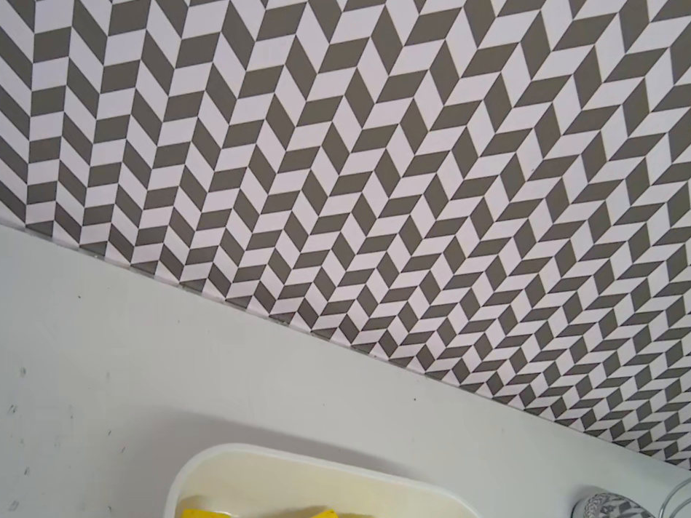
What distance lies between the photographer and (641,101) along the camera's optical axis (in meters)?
0.450

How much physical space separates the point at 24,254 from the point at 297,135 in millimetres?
251

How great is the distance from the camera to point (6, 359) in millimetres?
314

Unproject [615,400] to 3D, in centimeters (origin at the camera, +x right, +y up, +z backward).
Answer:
(32.6, -16.9, -65.1)

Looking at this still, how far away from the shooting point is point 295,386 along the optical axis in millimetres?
453

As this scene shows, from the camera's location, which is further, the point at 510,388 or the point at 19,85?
the point at 510,388

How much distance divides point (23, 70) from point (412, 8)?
0.949ft

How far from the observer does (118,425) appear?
1.071 feet

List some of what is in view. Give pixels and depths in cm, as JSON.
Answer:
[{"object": "white tray", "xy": [319, 465], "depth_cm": 32.4}]

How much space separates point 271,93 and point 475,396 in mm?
390

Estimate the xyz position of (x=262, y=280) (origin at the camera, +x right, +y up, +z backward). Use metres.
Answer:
(-0.084, -0.023, -0.493)

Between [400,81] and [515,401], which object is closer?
[400,81]

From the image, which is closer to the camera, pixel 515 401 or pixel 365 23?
pixel 365 23

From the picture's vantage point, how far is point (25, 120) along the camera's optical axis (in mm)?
381

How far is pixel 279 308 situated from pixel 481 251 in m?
0.204

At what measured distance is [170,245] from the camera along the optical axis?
45.8cm

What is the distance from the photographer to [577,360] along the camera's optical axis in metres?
0.606

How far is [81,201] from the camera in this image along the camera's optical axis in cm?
42.2
